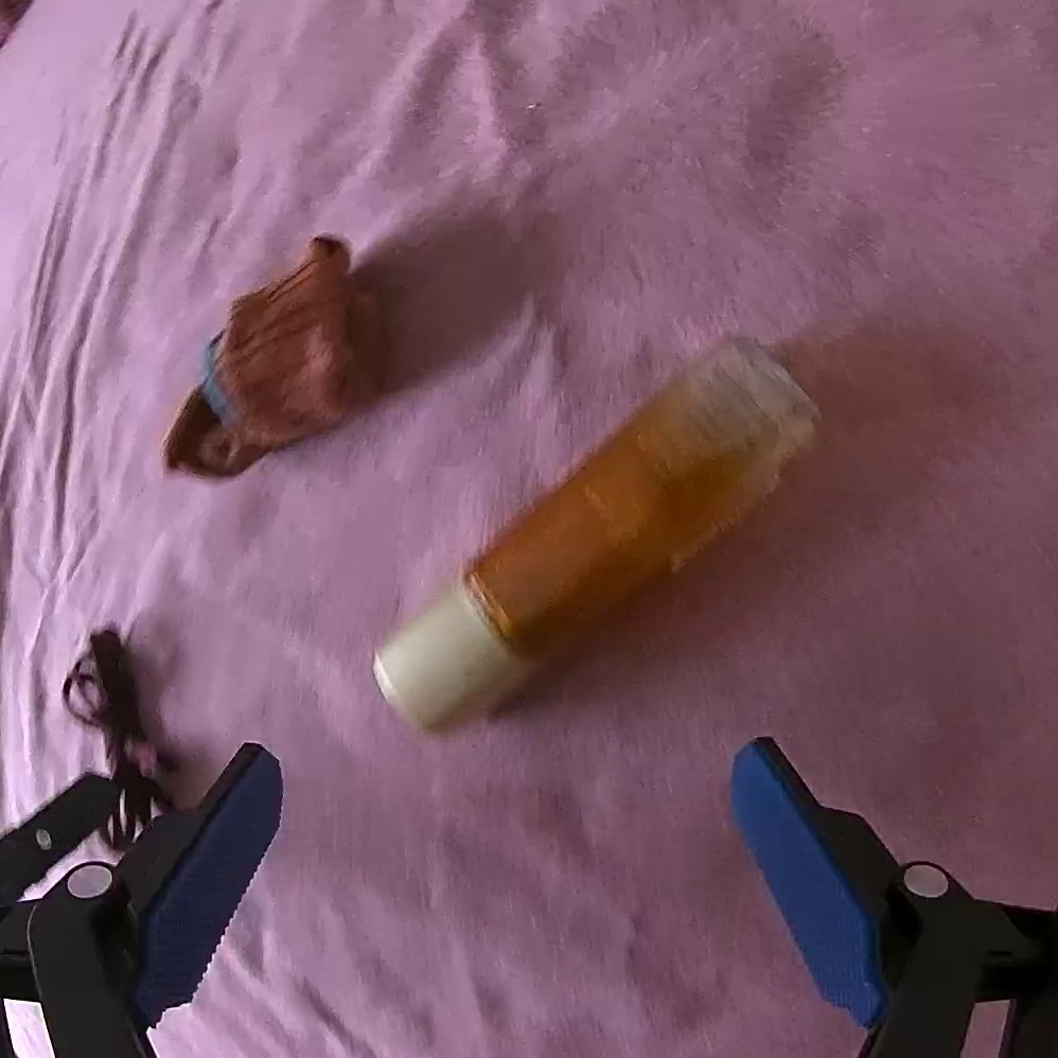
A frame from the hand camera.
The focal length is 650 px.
Q1. A shout from the camera bounces off each object. Which of the bottle at [605, 521] or the ribbon at [118, 711] sends its echo back slower?
A1. the ribbon

Q2. If y coordinates were measured upward from the bottom edge of the photo, which of the ribbon at [118, 711] or the bottle at [605, 521] would have the smaller y?
A2. the ribbon

Q3. Moving straight at a fixed speed, which of the bottle at [605, 521] or the ribbon at [118, 711] would take the camera more seconds to touch?
A3. the ribbon

Q4. If the orange packet at [277, 372] were nudged slightly to the right from the camera's view, would the orange packet at [277, 372] and the ribbon at [118, 711] end up closer together or further apart?
A4. further apart

Q5. Suppose the picture is spun 180°: on which side of the orange packet at [277, 372] does the ribbon at [118, 711] land, left or right?
A5. right

